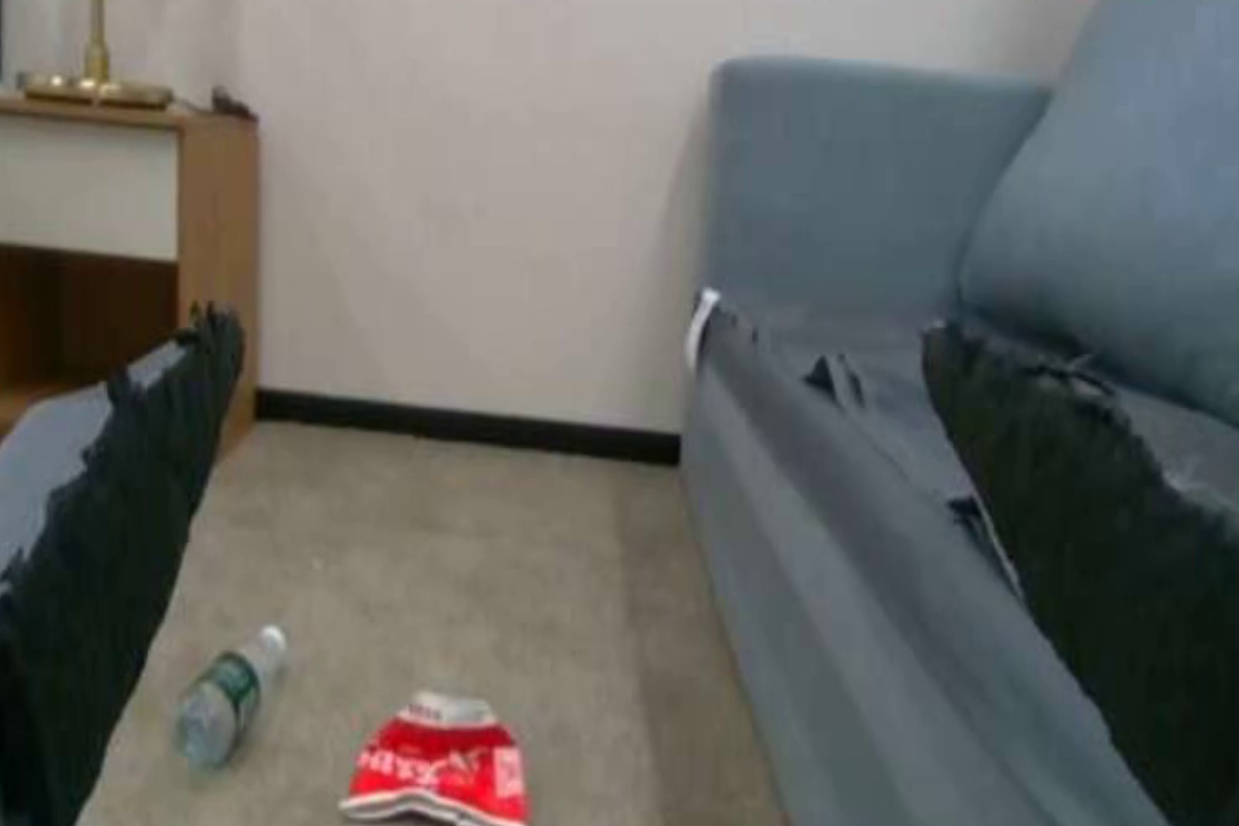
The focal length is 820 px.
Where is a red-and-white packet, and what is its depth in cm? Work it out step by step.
Pixel: (440, 763)
Opposite edges: (362, 751), (522, 773)
Size in pixels = √((522 − 362)² + (773 − 751)²) = 162 px
Actual size ≈ 15.4 cm
Depth = focal length × actual size ÷ size in pixels = 820 × 15.4 ÷ 162 = 78.0 cm
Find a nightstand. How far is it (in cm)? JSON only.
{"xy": [88, 220], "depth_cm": 123.4}
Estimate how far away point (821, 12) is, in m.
1.46
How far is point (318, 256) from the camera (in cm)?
156.5
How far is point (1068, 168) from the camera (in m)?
1.08
